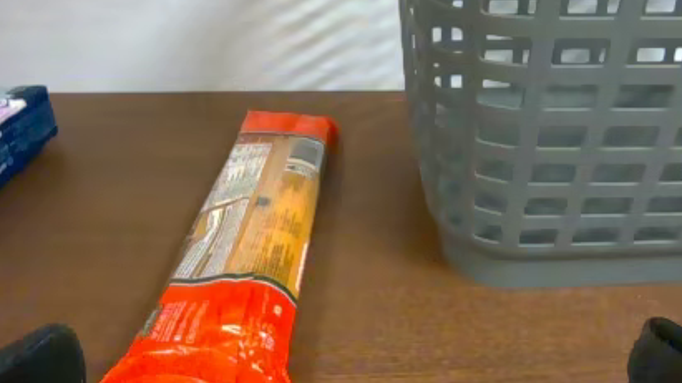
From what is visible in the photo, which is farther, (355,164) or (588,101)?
(355,164)

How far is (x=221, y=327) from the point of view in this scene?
0.279m

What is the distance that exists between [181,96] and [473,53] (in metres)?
0.452

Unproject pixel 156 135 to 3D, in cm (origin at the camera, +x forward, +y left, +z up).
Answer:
(53.9, 18.1, 5.6)

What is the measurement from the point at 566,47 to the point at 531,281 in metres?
0.163

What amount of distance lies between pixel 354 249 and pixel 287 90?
299 mm

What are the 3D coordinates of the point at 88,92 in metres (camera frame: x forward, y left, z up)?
(0.639, 0.295, 0.117)

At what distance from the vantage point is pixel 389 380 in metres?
0.293

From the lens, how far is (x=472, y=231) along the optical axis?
31.5 centimetres

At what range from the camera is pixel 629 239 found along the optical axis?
0.305 meters

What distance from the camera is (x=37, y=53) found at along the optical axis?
61.5cm

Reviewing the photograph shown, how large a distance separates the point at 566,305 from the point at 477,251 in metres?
0.066

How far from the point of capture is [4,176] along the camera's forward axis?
453 millimetres

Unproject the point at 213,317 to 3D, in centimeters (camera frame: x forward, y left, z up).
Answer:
(28.4, 6.5, -6.4)

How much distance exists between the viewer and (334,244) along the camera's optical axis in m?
0.389

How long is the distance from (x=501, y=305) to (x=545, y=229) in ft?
0.202

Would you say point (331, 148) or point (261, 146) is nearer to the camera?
point (261, 146)

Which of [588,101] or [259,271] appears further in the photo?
[259,271]

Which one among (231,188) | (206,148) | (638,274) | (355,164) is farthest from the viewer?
(206,148)

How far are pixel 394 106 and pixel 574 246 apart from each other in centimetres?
30.7

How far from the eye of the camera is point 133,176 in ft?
1.553

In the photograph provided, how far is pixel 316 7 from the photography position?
1.876 ft

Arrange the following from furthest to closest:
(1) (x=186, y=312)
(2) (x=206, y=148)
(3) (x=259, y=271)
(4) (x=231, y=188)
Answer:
(2) (x=206, y=148) > (4) (x=231, y=188) > (3) (x=259, y=271) > (1) (x=186, y=312)
